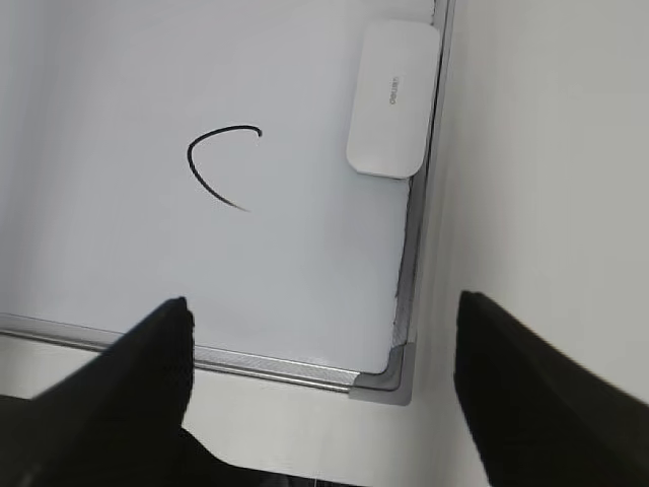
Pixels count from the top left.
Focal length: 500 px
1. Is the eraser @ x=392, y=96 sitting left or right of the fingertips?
Right.
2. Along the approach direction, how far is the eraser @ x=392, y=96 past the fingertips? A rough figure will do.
Roughly 13 in.
